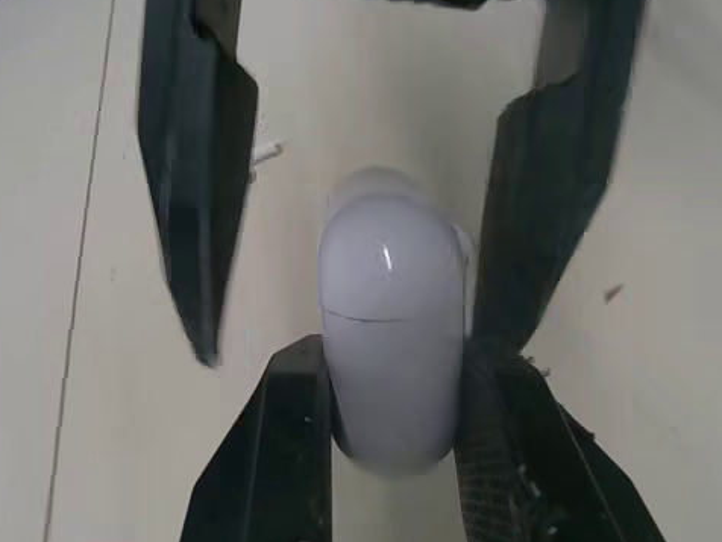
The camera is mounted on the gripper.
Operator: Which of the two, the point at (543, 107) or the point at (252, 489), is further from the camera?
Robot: the point at (543, 107)
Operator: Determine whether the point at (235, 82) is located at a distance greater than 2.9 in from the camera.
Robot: yes
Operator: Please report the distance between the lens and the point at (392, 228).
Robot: 3.2 in
